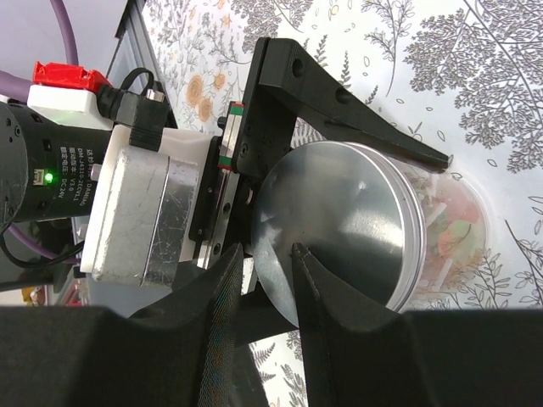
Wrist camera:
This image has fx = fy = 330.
(1) What's the straight-line gap from fingertip to the round silver metal lid at (336, 198)? I need it in mm. Number only.
Solution: 38
